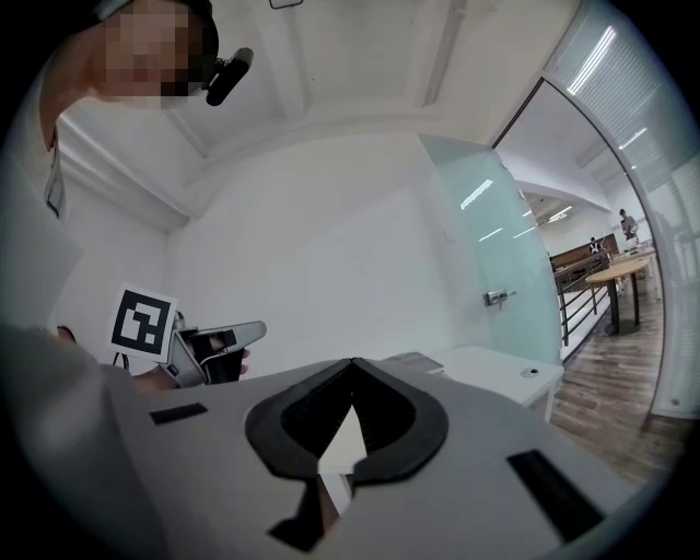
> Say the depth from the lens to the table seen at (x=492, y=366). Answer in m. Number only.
0.503
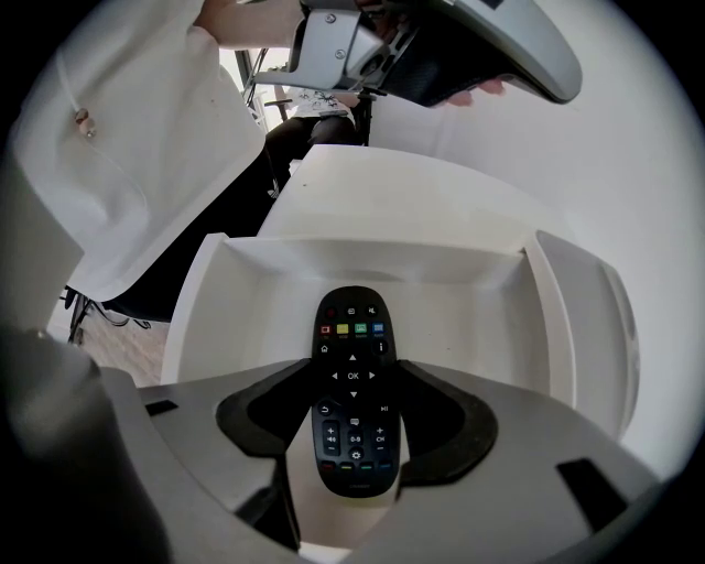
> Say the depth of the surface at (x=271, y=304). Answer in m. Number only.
0.133
